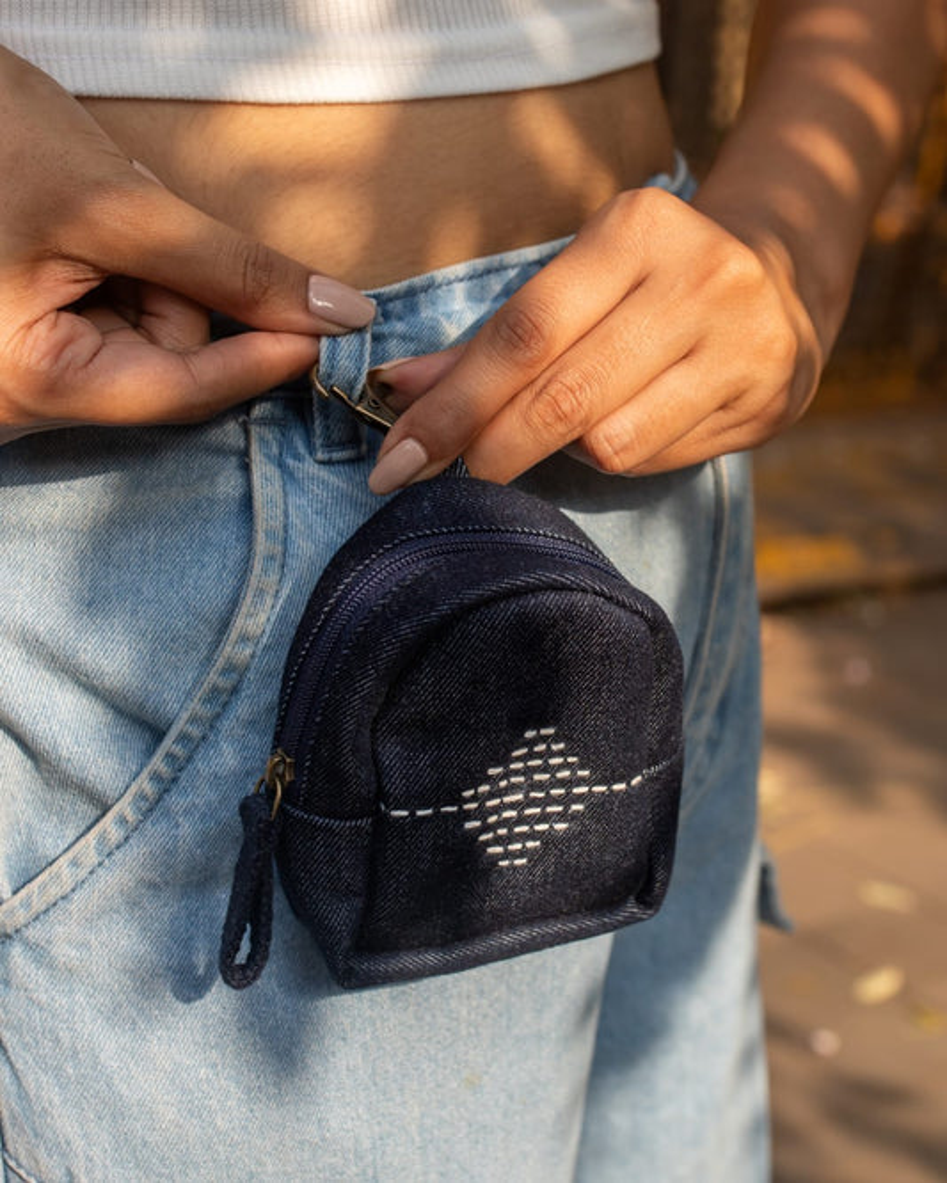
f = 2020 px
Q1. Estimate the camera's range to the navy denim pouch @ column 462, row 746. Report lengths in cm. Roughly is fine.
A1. 47 cm

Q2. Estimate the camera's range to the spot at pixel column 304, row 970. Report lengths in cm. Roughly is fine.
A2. 49 cm

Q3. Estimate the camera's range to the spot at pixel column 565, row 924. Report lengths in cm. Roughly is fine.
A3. 51 cm

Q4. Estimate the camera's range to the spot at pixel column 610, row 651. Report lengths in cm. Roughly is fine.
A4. 47 cm

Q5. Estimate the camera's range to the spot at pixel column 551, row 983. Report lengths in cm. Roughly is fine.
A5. 53 cm

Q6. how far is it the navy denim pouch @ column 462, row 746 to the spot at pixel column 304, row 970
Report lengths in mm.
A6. 72 mm

